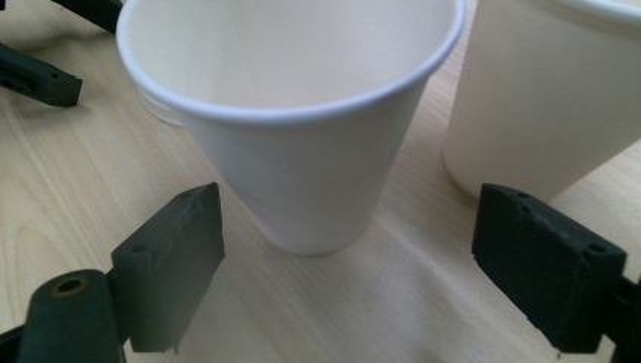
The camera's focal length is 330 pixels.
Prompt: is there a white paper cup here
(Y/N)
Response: Y

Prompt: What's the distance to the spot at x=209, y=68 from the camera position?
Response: 0.105 metres

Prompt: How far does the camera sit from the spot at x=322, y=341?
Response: 0.117 metres

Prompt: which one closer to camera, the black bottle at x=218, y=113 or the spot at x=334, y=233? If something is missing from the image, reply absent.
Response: absent

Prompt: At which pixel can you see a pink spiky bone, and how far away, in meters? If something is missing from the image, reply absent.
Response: absent

